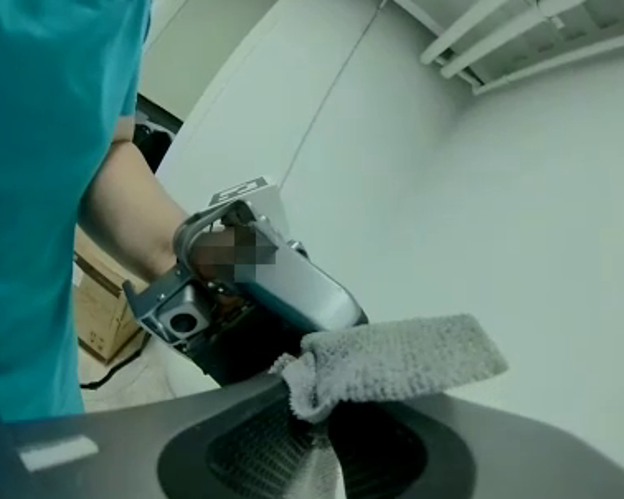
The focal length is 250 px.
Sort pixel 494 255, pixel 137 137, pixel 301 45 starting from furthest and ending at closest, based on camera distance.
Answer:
1. pixel 137 137
2. pixel 301 45
3. pixel 494 255

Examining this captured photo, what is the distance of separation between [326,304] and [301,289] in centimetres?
1.5

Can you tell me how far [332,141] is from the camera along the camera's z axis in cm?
156.8

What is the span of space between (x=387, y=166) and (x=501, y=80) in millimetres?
912

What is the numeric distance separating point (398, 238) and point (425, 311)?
0.61 m

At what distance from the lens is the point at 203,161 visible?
155.6cm

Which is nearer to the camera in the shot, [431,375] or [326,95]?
[431,375]

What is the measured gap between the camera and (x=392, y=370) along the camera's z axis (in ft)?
0.25

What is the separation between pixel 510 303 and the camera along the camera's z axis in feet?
1.90

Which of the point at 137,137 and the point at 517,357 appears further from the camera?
the point at 137,137

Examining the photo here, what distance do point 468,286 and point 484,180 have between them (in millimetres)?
540

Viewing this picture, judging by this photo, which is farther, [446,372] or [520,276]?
[520,276]

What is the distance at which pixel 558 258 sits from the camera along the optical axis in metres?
0.50

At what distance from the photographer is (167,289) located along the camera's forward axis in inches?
6.45

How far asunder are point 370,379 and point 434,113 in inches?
77.67

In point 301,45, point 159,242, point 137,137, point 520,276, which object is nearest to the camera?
point 159,242

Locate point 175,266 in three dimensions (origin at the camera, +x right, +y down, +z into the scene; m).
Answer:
(-0.103, 0.013, 0.178)

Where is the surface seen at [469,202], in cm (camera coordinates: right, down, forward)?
(70.4, -21.2, 98.9)

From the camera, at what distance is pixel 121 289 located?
0.91 metres

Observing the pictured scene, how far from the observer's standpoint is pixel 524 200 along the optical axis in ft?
2.30

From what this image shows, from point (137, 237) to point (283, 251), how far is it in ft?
0.55

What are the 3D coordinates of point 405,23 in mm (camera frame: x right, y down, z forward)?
(652, -1647, 1374)

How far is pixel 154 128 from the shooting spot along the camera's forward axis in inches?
69.75
